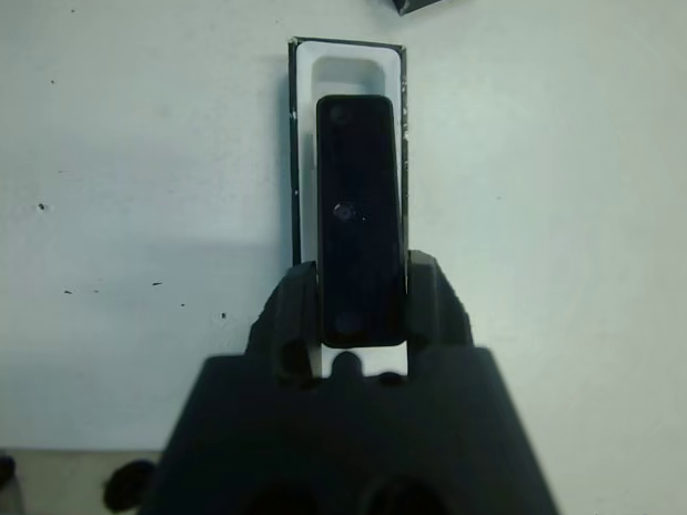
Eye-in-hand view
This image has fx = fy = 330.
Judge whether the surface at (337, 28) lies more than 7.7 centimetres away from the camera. yes
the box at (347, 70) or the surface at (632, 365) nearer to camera the box at (347, 70)
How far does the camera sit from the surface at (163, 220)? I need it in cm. about 15.4 centimetres
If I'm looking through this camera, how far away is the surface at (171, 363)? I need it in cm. about 15.2 centimetres
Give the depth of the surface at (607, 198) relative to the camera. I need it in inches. about 6.9 inches
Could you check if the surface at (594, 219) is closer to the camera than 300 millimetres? yes
